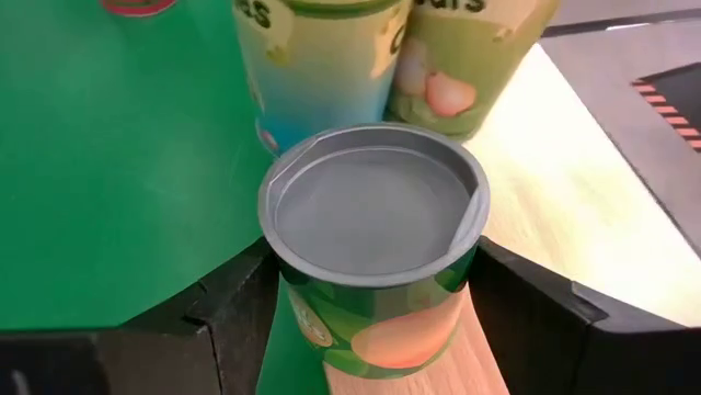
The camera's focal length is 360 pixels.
the held can near (372,258) distance to camera (inches)	3.9
the spot at (622,325) z-depth (inches)	2.3
viewer distance to the spot at (665,271) (inches)	6.9
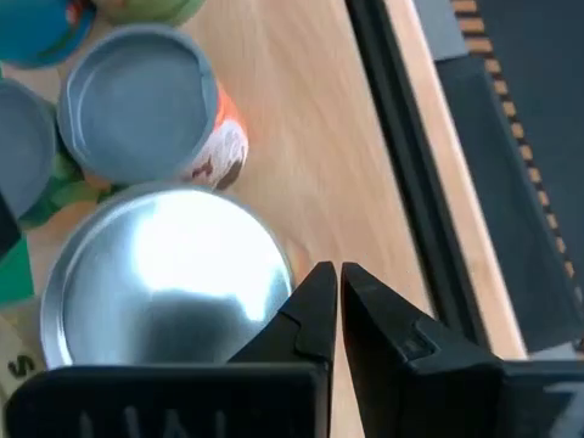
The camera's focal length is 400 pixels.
the wide can near (163,280) distance to camera (inches)	4.6
the spot at (469,240) z-depth (inches)	9.0
viewer distance to the spot at (551,112) (inches)	41.7
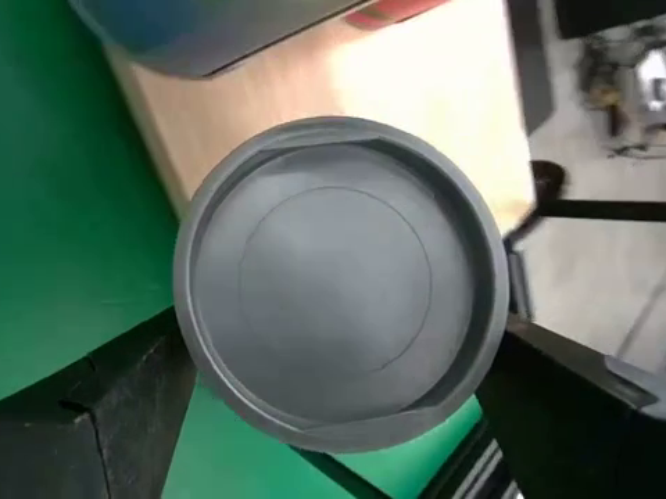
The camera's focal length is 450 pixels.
the can near (342,283) distance to camera (inches)	3.6
the spot at (491,369) z-depth (inches)	3.7
viewer distance to the spot at (559,351) (inches)	3.1
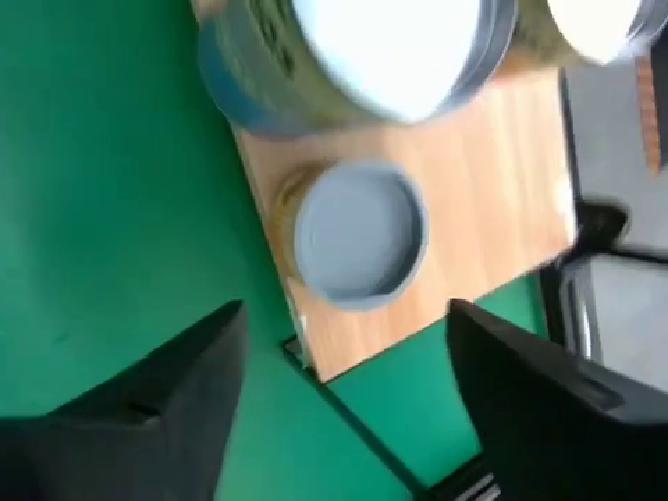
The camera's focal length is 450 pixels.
the short can near (358,248) distance to camera (inches)	7.8
the spot at (458,427) z-depth (inches)	13.5
viewer distance to the spot at (526,173) (inches)	10.9
